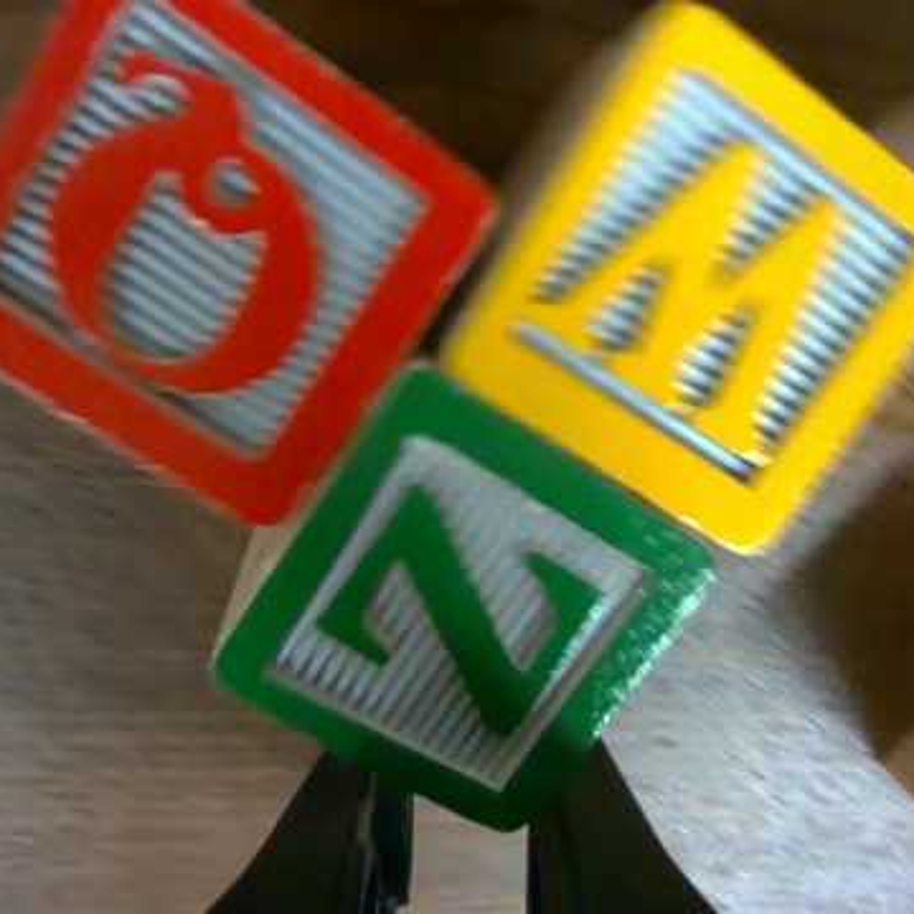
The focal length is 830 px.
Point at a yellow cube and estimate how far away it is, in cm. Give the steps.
Location: (735, 257)
Opposite edges: (598, 465), (827, 108)
Size in the image = √((827 − 598)² + (465 − 108)²) = 424 px
Real size ≈ 3.0 cm
Depth = focal length × real size ÷ size in the image = 830 × 3.0 ÷ 424 = 5.9 cm
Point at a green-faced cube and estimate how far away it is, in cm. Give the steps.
Location: (476, 592)
Opposite edges: (357, 760), (558, 451)
Size in the image = √((558 − 357)² + (760 − 451)²) = 369 px
Real size ≈ 3.0 cm
Depth = focal length × real size ÷ size in the image = 830 × 3.0 ÷ 369 = 6.7 cm
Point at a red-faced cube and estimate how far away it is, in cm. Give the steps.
Location: (211, 239)
Opposite edges: (9, 116), (397, 367)
Size in the image = √((397 − 9)² + (367 − 116)²) = 462 px
Real size ≈ 3.1 cm
Depth = focal length × real size ÷ size in the image = 830 × 3.1 ÷ 462 = 5.6 cm
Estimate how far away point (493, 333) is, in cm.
5.9
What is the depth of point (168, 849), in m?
0.10
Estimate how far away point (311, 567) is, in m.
0.06
